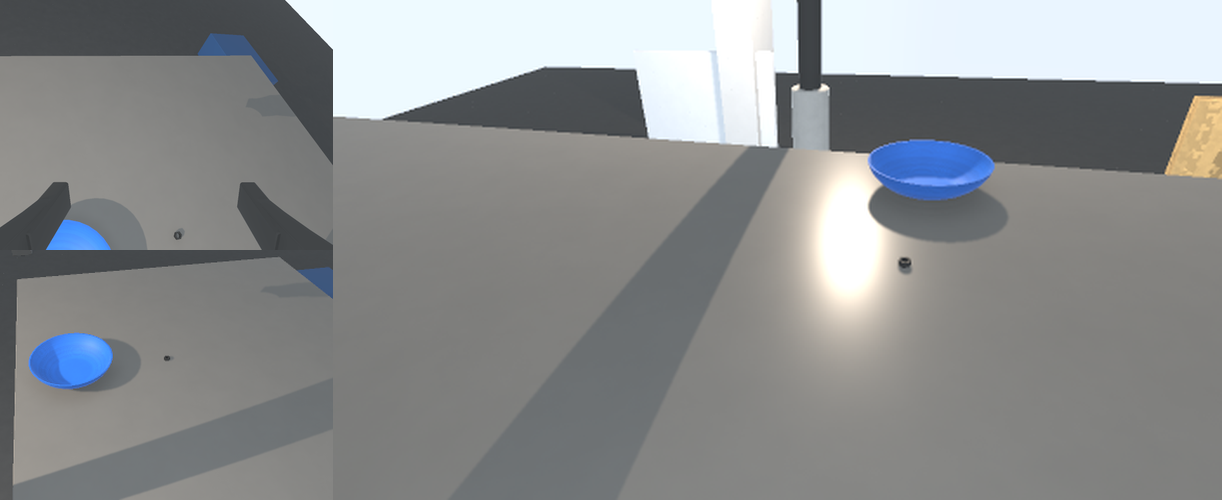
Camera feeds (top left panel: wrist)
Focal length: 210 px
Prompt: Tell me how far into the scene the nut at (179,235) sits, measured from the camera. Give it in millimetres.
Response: 399 millimetres.

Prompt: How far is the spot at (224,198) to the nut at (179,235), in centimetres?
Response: 14.1 centimetres.

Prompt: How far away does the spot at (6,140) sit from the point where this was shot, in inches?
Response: 14.5 inches.

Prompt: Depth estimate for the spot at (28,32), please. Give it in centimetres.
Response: 151.4 centimetres.

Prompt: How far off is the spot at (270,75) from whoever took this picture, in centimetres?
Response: 200.8 centimetres.

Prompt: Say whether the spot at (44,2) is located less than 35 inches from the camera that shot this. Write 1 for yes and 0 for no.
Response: 0

